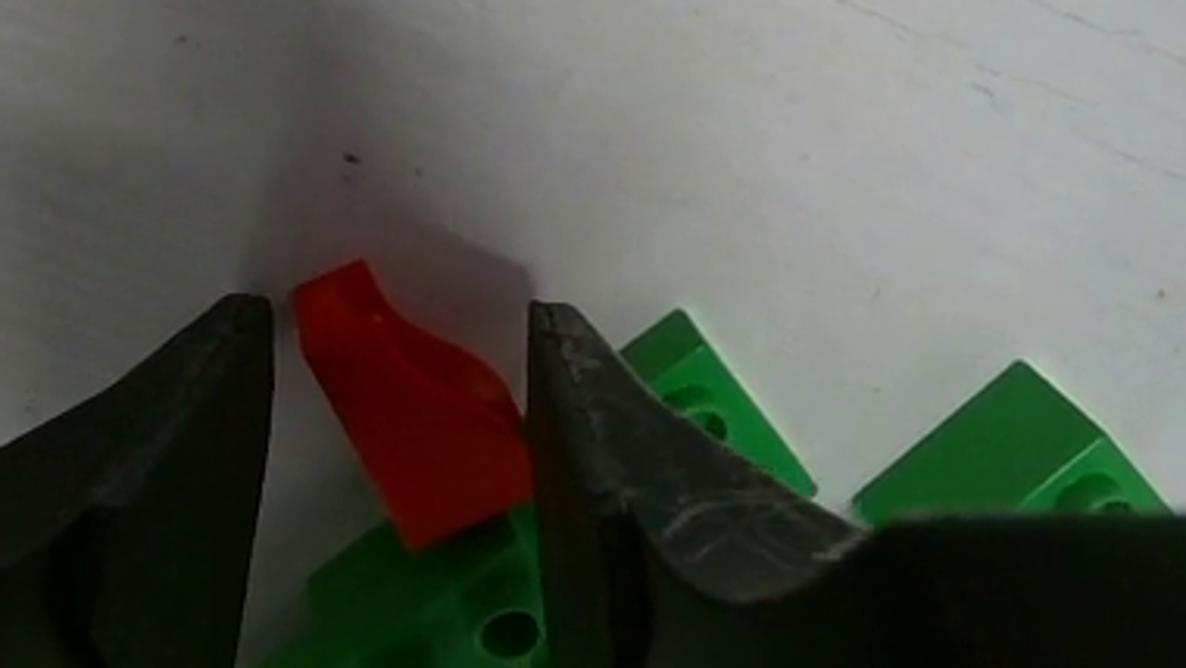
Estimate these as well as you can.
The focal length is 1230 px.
If you tore the picture into two strips with a vertical tear separating the small green brick seen at column 1019, row 451 from the small red lego seen at column 432, row 419, which strip would the small green brick seen at column 1019, row 451 be on, the left or right strip?
A: left
B: right
B
Is the small green brick seen at column 1019, row 451 closer to the left or right edge of the photo?
A: left
B: right
B
